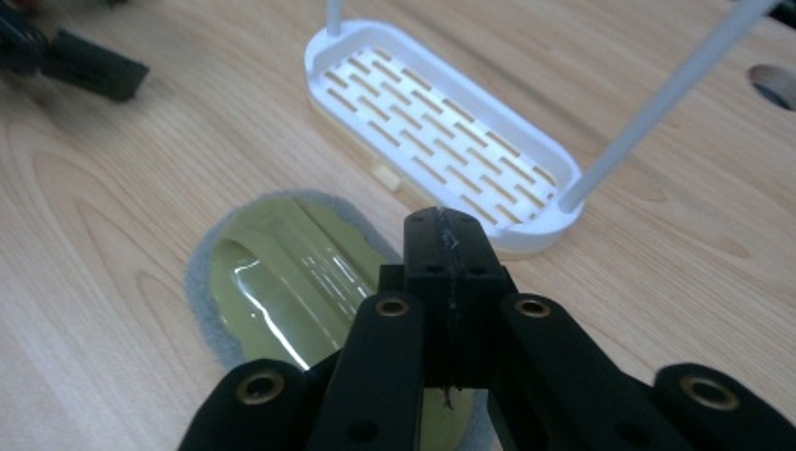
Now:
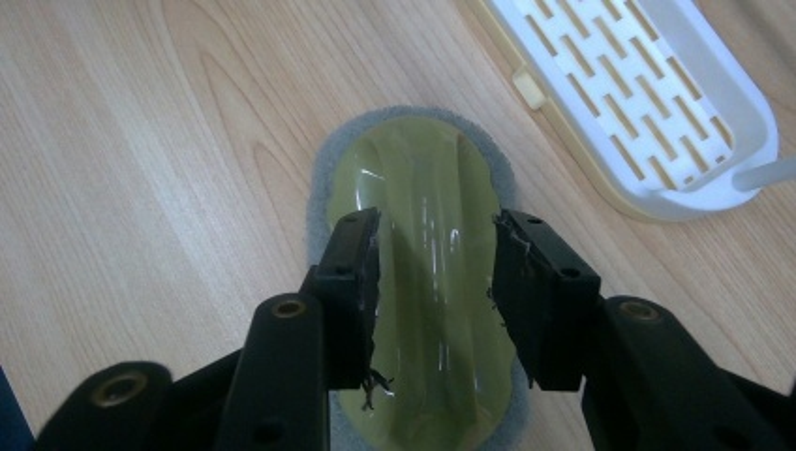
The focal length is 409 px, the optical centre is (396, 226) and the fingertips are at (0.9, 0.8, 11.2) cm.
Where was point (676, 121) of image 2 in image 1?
[508, 175]
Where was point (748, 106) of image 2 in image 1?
[551, 152]
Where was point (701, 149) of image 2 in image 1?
[533, 191]
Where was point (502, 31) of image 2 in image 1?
[351, 136]
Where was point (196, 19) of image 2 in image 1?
[71, 176]
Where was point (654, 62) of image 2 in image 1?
[477, 137]
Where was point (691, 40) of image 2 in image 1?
[498, 117]
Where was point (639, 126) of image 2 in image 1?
[480, 184]
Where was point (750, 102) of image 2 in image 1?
[551, 149]
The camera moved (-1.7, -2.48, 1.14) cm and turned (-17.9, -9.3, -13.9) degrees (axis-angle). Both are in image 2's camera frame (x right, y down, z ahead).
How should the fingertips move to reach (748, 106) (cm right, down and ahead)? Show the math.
In image 1: (551, 152)
Lens distortion: small
With the camera's turn undone = (551, 152) rotated by (17.9, 9.3, 13.9) degrees = (688, 54)
Disparity in x = 688 − 748 = -60 px
Pixels from centre = 688 − 396 = 292 px
Depth = (focal length × move right − pixels from centre × move ahead) ÷ disparity = (409 × (-1.7) − 292 × 1.14) ÷ (-60) = (-695.3 − 332.88) ÷ (-60) = -1028.18 ÷ (-60) = 17.1 cm
Right of the camera ≈ 14.9 cm
Down from the camera ≈ -5.1 cm
Offset = (right, down, depth) − fingertips = (14.9, -5.1, 17.1) − (0.9, 0.8, 11.2) = (14.0, -5.9, 5.9) cm
Between the fingers? no
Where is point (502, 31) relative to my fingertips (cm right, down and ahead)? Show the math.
In image 1: (351, 136)
Lens distortion: small
With the camera's turn undone = (351, 136) rotated by (17.9, 9.3, 13.9) degrees = (459, -13)
Disparity in y = -13 − 31 = -44 px
Pixels from centre = -13 − 226 = -239 px
Depth = (focal length × move down − pixels from centre × move ahead) ÷ disparity = (409 × (-2.48) − (-239) × 1.14) ÷ (-44) = (-1014.32 − (-272.46)) ÷ (-44) = -741.86 ÷ (-44) = 16.9 cm
Right of the camera = (x − centre x) × depth ÷ focal length = (502 − 396) × 16.9 ÷ 409 = 4.4 cm
Down from the camera = (y − centre y) × depth ÷ focal length = (31 − 226) × 16.9 ÷ 409 = -8.1 cm
Offset = (right, down, depth) − fingertips = (4.4, -8.1, 16.9) − (0.9, 0.8, 11.2) = (3.5, -8.9, 5.7) cm
Between the fingers? no
